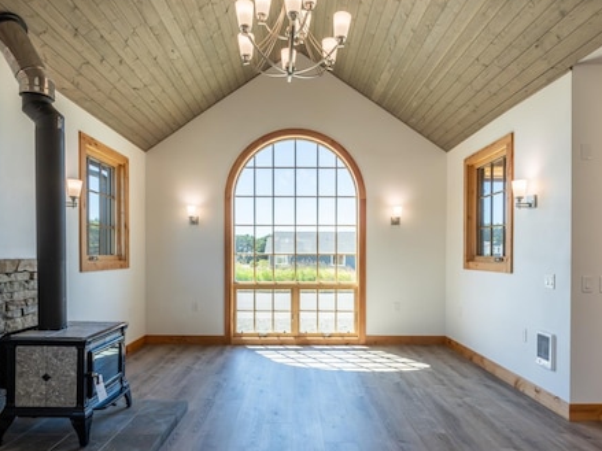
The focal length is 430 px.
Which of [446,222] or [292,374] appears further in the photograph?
[446,222]

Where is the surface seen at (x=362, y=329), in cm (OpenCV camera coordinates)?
(88, 150, 606)

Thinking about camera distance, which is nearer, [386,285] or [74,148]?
[74,148]

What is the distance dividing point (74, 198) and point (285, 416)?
2886mm

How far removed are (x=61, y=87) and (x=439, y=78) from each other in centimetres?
373

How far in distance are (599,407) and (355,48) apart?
4375 millimetres

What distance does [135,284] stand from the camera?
18.7 ft

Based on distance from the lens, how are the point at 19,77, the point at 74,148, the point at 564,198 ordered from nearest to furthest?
the point at 19,77
the point at 564,198
the point at 74,148

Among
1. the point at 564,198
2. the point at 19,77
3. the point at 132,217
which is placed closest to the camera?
the point at 19,77

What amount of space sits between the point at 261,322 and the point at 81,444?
3.59 meters

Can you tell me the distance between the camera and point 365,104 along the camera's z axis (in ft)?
20.5

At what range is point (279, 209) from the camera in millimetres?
6335

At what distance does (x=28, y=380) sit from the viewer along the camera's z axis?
2674mm

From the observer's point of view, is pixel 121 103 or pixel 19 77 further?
pixel 121 103

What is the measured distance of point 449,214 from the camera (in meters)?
6.09

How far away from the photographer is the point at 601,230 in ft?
11.2

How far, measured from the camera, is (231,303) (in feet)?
19.9

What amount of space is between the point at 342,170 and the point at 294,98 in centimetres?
124

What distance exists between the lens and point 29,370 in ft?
8.77

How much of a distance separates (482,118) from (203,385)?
416 cm

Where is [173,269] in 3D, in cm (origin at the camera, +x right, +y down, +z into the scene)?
(-182, 63, 609)

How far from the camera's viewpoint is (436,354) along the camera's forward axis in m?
5.46

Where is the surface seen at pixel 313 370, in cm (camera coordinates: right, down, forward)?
(14, 163, 471)
